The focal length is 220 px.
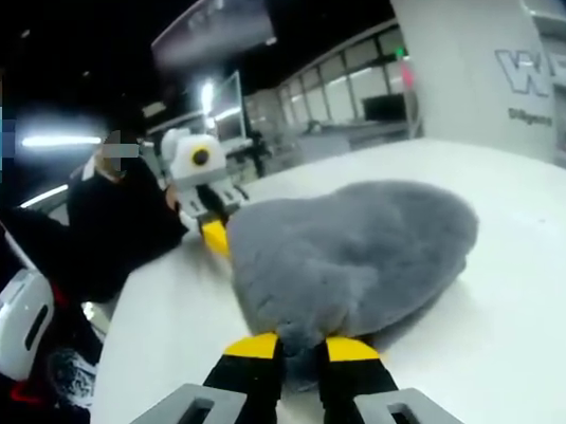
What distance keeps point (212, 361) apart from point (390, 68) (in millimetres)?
4094

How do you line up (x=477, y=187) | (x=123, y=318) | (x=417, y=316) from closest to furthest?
(x=417, y=316) < (x=123, y=318) < (x=477, y=187)

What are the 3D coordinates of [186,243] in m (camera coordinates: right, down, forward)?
(-0.184, 0.057, 0.398)

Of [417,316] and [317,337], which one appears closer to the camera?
[317,337]

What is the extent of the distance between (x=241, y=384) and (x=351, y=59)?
4716 millimetres

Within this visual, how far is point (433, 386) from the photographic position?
8.3 centimetres

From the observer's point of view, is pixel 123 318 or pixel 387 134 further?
pixel 387 134

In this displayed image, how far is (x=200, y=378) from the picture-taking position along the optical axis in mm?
132

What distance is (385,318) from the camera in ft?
0.33

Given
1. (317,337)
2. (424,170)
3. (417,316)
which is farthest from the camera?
(424,170)

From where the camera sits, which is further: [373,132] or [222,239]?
[373,132]

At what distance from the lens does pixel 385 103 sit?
3.13 metres

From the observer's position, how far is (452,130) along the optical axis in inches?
72.32

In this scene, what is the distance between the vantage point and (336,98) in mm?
4246

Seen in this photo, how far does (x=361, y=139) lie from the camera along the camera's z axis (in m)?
2.13

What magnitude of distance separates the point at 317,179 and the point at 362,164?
168 mm

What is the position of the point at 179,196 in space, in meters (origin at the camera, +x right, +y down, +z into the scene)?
(-0.138, -0.023, 0.276)

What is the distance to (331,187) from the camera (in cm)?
48.0

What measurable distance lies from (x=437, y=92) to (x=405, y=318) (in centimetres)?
270.9

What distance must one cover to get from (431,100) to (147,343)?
288.1 cm

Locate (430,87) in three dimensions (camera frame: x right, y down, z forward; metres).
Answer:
(1.608, -1.463, 1.842)

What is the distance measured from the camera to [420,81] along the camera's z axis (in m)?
1.92

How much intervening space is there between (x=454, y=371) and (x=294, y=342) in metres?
0.11
